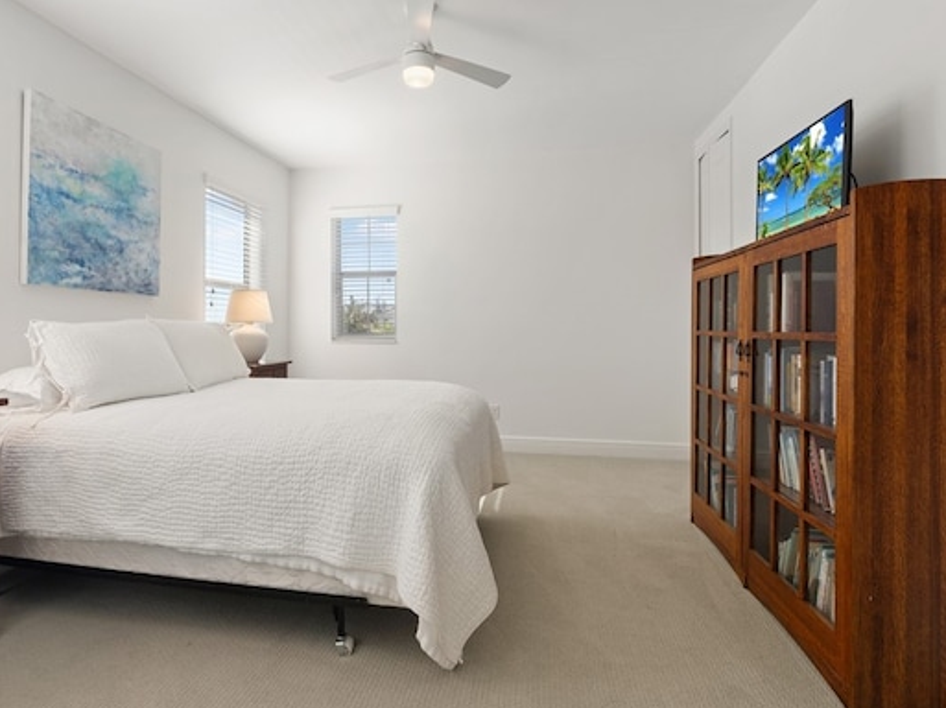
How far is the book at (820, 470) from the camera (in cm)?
179.6
